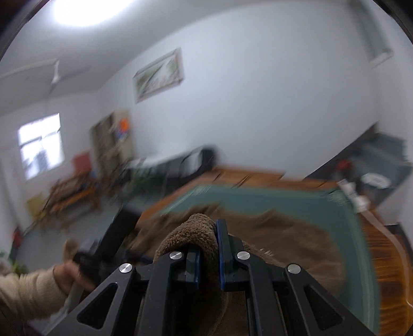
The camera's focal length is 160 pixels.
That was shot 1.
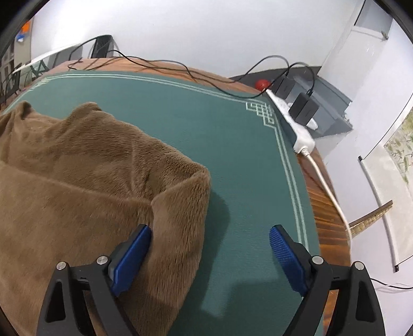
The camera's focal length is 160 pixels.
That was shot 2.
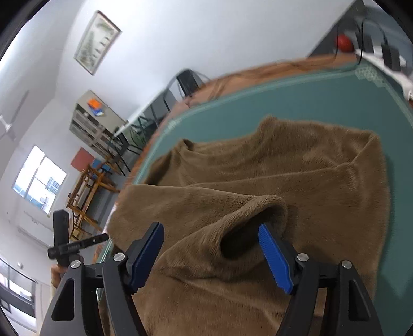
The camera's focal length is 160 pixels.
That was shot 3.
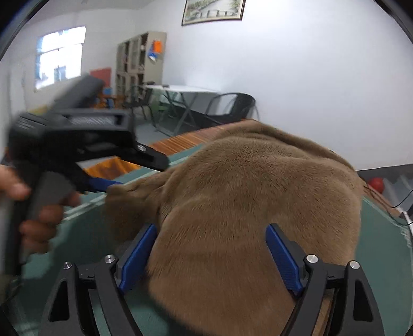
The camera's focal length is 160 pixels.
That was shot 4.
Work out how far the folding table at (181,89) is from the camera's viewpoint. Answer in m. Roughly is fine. Looks like 1.9 meters.
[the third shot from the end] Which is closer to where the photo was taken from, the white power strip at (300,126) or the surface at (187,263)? Going with the surface at (187,263).
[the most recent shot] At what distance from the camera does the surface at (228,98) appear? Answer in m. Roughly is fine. About 2.1 meters.
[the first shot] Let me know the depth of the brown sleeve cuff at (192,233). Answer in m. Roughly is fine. 0.1 meters from the camera.
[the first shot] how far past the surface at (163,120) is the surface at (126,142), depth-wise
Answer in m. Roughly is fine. Just about 0.5 meters.
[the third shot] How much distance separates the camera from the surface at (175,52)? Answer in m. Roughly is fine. Its depth is about 1.7 meters.
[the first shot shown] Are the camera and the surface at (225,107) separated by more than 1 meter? Yes.
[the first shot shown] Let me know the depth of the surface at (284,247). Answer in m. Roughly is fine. Its depth is about 0.3 meters.
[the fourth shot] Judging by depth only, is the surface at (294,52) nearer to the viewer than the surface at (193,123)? Yes.
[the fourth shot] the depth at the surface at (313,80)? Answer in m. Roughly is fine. About 1.3 meters.
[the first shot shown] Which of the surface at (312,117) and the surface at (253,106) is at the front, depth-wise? The surface at (312,117) is the nearer one.
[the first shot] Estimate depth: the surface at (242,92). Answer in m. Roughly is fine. That's 2.0 meters.
